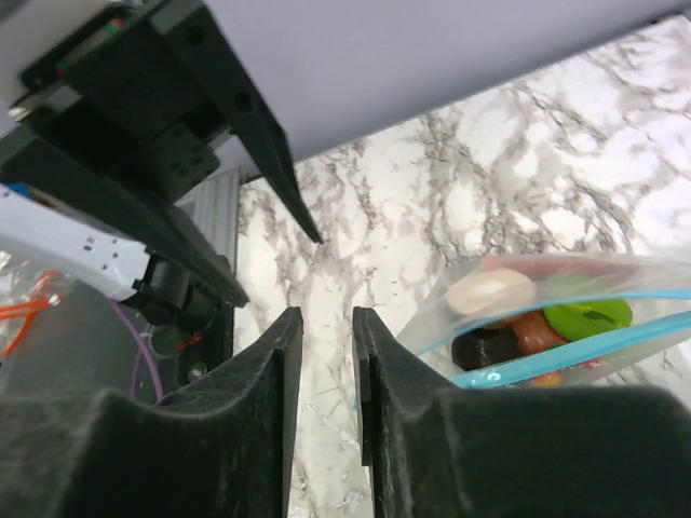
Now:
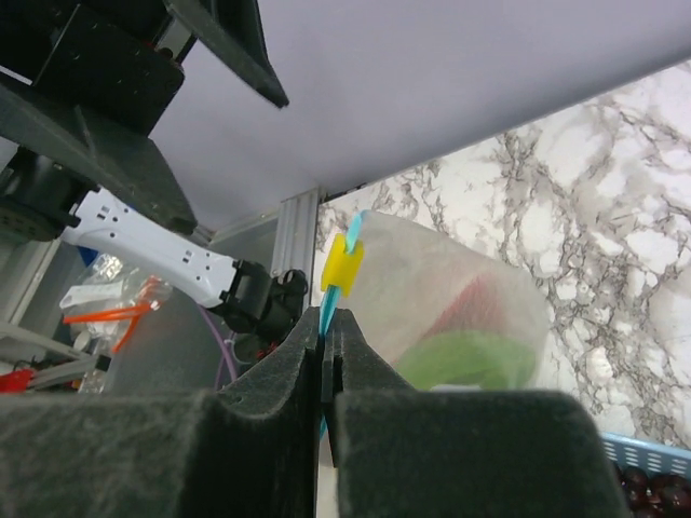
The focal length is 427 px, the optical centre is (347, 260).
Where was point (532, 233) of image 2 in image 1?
[456, 213]
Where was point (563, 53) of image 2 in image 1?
[481, 37]
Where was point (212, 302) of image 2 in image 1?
[124, 294]
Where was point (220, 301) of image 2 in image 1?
[134, 291]
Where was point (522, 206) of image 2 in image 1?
[445, 186]
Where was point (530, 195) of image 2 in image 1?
[453, 176]
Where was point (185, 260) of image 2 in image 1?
[87, 248]
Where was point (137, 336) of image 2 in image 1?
[34, 335]
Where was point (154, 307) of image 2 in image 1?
[54, 302]
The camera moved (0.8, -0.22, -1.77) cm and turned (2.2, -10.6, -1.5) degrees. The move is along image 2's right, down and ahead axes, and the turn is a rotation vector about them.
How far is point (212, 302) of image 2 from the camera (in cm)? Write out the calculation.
In image 1: (124, 294)
Lens distortion: small
With the camera's turn undone = (124, 294) rotated by (-2.2, 10.6, 1.5) degrees = (215, 303)
Parallax in x = 215 - 212 = 3 px, too small to triangulate
Depth by eye ≈ 55.3 cm
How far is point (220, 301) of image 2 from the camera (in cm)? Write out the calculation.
In image 1: (134, 291)
Lens distortion: small
With the camera's turn undone = (134, 291) rotated by (-2.2, 10.6, 1.5) degrees = (224, 301)
Parallax in x = 224 - 220 = 4 px, too small to triangulate
Depth by eye ≈ 54.9 cm
